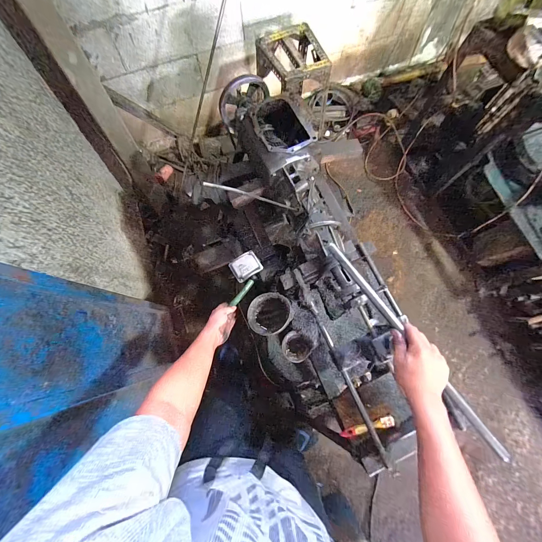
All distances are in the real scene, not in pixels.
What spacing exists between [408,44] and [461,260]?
143.3 cm

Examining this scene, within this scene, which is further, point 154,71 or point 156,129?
point 156,129

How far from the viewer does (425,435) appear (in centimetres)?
38.9

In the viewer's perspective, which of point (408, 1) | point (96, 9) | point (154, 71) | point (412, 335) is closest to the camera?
point (412, 335)

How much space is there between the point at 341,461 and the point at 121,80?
2085 millimetres

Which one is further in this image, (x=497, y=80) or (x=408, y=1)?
(x=408, y=1)

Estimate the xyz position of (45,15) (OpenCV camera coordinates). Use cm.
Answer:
(-70.2, -79.5, 78.4)

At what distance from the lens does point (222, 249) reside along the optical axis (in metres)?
1.265

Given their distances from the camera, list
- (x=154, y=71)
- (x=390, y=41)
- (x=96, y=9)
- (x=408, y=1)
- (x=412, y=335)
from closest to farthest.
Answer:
(x=412, y=335) → (x=96, y=9) → (x=154, y=71) → (x=408, y=1) → (x=390, y=41)

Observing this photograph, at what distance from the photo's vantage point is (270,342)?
110.0cm

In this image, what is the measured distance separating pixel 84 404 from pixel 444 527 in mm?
759

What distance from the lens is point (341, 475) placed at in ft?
3.875

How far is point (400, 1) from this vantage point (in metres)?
1.384

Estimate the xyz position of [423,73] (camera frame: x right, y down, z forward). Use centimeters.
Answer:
(105.9, -137.6, 175.1)

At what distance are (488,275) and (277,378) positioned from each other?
122.4cm

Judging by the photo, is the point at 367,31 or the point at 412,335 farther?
the point at 367,31

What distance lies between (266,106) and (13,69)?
2.708ft

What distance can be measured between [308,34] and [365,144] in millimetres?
693

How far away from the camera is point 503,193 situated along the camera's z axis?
117.8cm

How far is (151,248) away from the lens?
1.456 metres

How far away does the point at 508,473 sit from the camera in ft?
3.860

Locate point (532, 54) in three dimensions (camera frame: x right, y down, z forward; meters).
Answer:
(0.897, -0.742, 0.863)

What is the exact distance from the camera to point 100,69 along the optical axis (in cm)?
112.0
